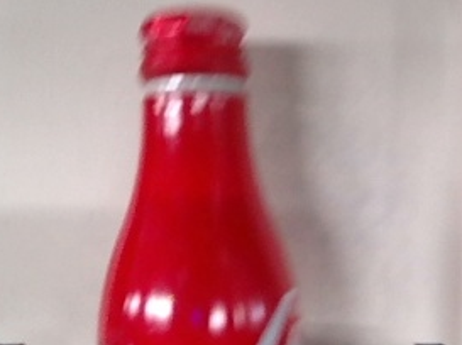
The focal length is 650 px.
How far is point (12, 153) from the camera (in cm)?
21.9
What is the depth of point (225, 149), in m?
0.18
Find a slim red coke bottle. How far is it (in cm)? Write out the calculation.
Location: (198, 303)
Opposite edges: (109, 273), (288, 273)
Size in the image = 288 − 109 = 179 px
Actual size ≈ 5.0 cm
Distance from the camera = focal length × actual size / size in the image = 650 × 5.0 / 179 = 18.2 cm
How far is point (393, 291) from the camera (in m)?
0.19
